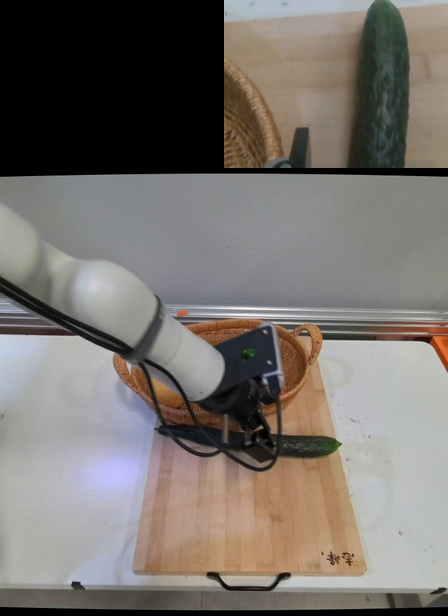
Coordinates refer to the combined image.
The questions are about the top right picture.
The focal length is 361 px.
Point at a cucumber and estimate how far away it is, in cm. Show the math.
Position in the image: (384, 99)
Edges: (357, 91), (408, 97)
Span in the image = √((408 − 357)² + (97 − 91)²) = 51 px
Physical span ≈ 3.8 cm
Depth = focal length × physical span ÷ span in the image = 361 × 3.8 ÷ 51 = 26.9 cm
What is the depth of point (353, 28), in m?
0.323
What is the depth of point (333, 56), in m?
0.318
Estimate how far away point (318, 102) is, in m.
0.307
